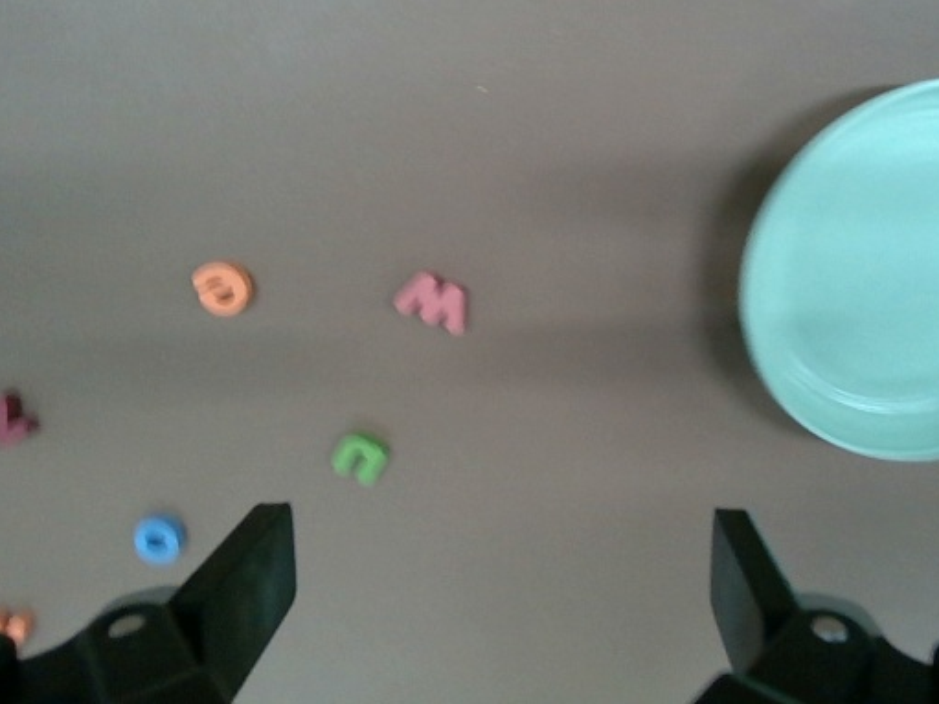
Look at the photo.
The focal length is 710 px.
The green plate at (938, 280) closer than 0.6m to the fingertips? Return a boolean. true
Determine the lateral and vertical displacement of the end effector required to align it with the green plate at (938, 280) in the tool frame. 0.215m to the right, 0.027m up
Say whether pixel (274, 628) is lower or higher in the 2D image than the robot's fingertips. lower
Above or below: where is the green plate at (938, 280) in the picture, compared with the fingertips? above
